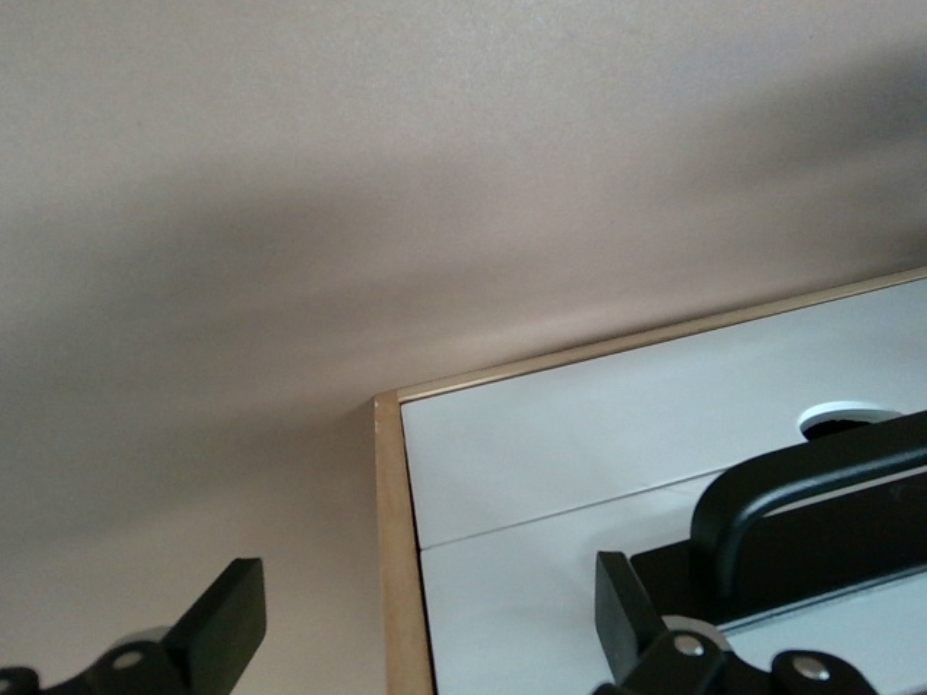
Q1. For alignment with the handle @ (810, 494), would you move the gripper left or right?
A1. Right

